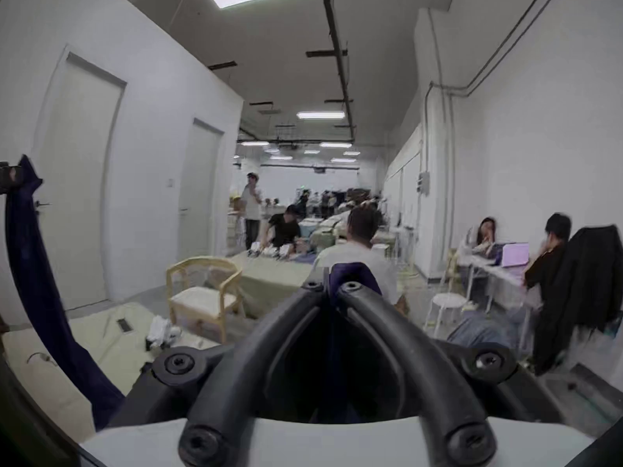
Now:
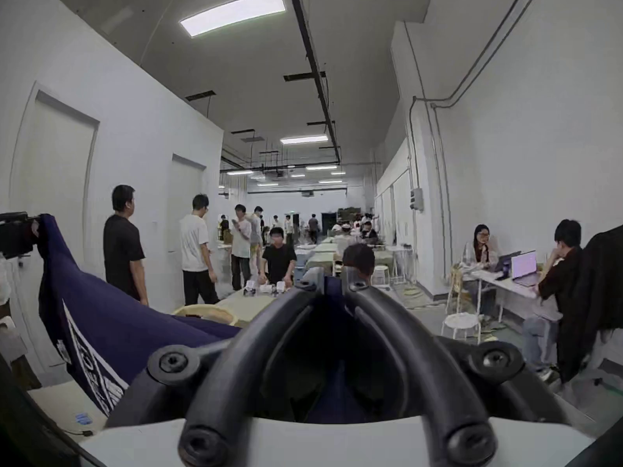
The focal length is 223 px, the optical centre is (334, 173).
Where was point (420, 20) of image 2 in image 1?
[444, 8]
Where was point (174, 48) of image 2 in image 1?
[200, 18]
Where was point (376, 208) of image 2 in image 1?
[385, 191]
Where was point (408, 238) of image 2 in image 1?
[411, 221]
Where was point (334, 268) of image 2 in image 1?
[337, 242]
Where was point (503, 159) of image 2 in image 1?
[509, 152]
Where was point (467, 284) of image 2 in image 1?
[460, 268]
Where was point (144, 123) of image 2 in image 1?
[169, 86]
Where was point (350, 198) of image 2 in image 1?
[361, 179]
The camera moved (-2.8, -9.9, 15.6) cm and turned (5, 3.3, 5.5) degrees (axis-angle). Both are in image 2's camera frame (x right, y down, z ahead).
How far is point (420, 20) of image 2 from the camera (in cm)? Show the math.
In image 1: (444, 8)
Lens distortion: too large to triangulate
Depth by eye: about 387.8 cm
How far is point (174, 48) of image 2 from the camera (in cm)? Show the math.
In image 1: (200, 18)
Lens distortion: too large to triangulate
Depth by eye: about 382.2 cm
